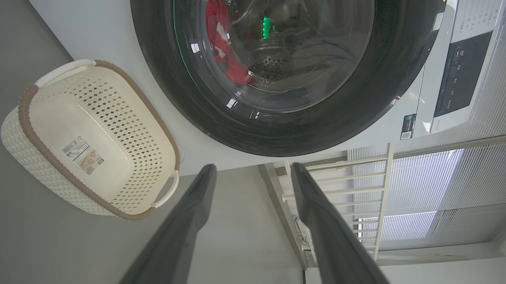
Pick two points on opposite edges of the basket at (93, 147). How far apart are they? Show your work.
Real size ≈ 23.9 cm
Endpoints: (51, 190), (145, 97)
Apparent size = √((145 − 51)² + (190 − 97)²) = 132 px
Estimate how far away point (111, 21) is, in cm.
34.3
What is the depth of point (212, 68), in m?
0.380
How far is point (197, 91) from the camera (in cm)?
37.1
